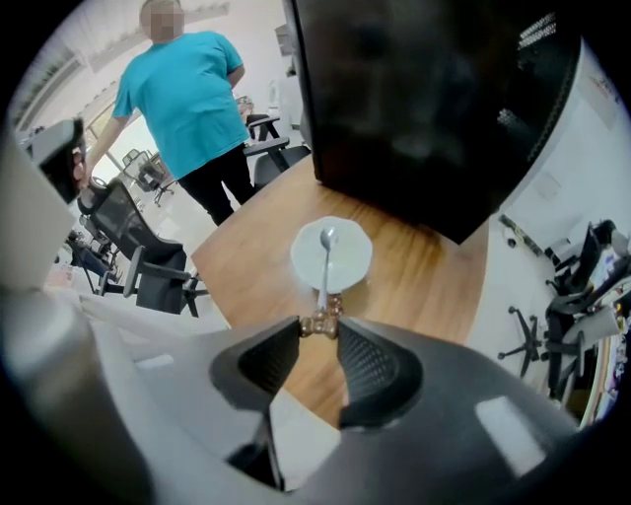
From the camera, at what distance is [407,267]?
0.25m

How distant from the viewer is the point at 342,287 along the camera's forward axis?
168mm

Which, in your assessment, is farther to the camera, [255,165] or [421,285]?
[255,165]

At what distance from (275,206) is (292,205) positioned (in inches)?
1.78

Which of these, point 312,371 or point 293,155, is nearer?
point 312,371

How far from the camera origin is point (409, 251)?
264 mm

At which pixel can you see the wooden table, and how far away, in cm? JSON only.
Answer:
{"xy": [434, 287], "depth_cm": 22.4}

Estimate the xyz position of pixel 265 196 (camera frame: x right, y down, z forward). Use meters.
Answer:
(-0.145, -0.141, 0.389)

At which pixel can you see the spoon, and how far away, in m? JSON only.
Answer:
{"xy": [328, 238], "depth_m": 0.174}

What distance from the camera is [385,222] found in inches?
11.90

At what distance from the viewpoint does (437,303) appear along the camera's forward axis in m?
0.21

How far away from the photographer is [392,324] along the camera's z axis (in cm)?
20.8

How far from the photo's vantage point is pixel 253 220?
352mm

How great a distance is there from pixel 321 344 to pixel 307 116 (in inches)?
16.21

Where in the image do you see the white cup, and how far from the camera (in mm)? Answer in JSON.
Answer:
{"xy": [356, 247], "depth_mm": 192}

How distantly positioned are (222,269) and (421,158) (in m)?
0.43

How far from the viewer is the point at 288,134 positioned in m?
2.41

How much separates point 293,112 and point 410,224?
9.996 feet

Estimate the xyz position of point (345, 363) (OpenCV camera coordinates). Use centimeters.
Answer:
(2.1, 8.9, 9.5)
